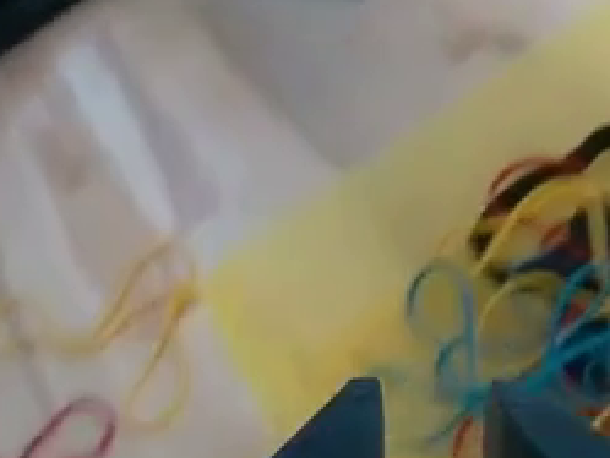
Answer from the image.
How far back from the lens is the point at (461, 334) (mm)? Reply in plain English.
Measured from the camera, the point at (461, 334) is 331 mm away.

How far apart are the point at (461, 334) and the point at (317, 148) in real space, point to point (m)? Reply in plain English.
A straight line from the point at (461, 334) to the point at (317, 148) would be 0.148 m long.

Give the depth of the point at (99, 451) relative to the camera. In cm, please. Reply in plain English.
The point at (99, 451) appears at a camera distance of 37.1 cm.

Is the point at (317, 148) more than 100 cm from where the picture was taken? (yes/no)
no

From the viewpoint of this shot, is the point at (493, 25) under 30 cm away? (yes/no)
no

